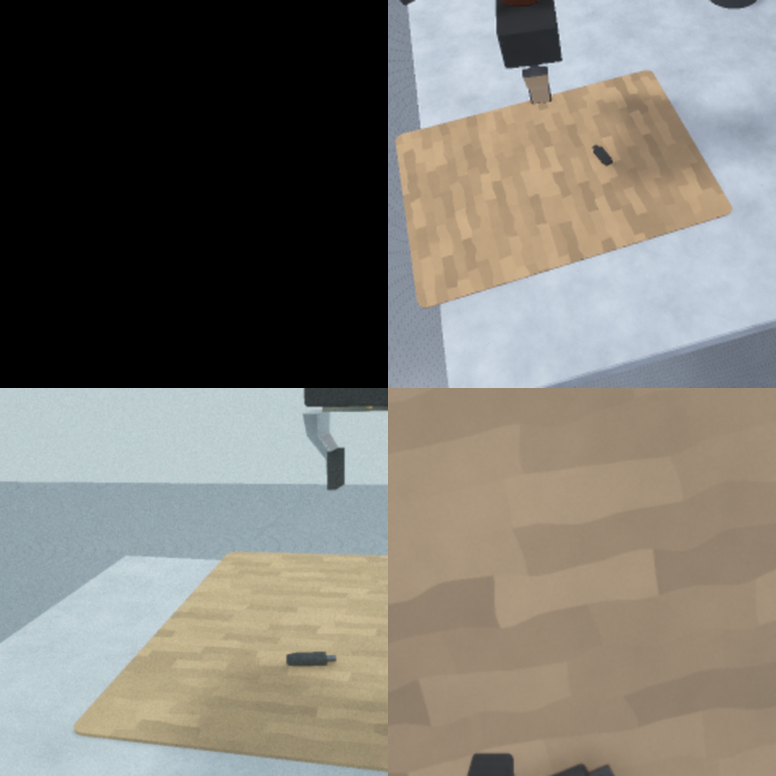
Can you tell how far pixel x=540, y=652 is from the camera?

286 mm

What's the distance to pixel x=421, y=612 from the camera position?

283 mm

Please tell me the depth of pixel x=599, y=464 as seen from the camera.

267 mm

